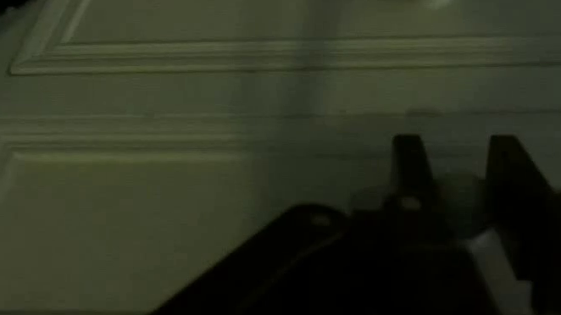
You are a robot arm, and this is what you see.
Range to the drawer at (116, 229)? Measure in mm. It's 179 mm away.
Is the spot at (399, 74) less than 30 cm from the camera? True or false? true
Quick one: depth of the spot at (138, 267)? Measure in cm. Somewhere near 17.0 cm.
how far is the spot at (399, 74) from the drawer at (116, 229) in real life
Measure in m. Somewhere around 0.100 m.
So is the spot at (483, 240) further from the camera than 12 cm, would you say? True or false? true
